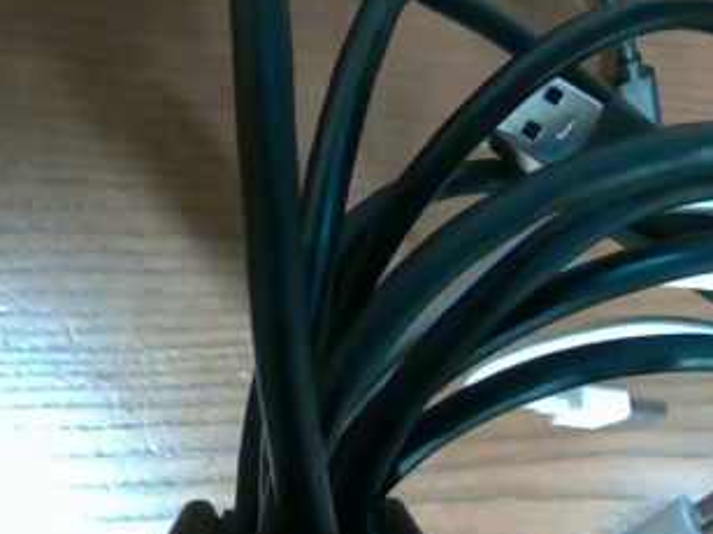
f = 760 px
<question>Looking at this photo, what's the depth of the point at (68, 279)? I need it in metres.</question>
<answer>about 0.166 metres</answer>
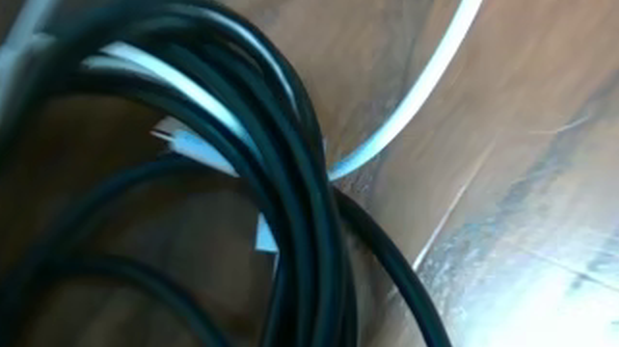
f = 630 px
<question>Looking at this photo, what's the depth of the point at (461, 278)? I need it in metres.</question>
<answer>about 0.138 metres</answer>
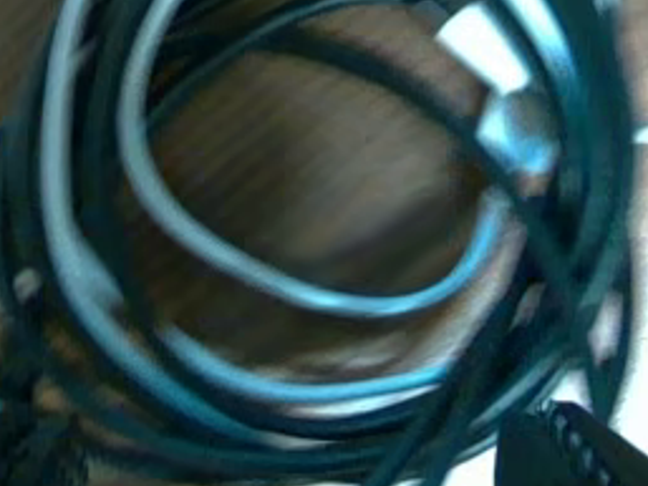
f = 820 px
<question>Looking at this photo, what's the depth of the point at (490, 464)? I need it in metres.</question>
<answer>about 0.167 metres</answer>
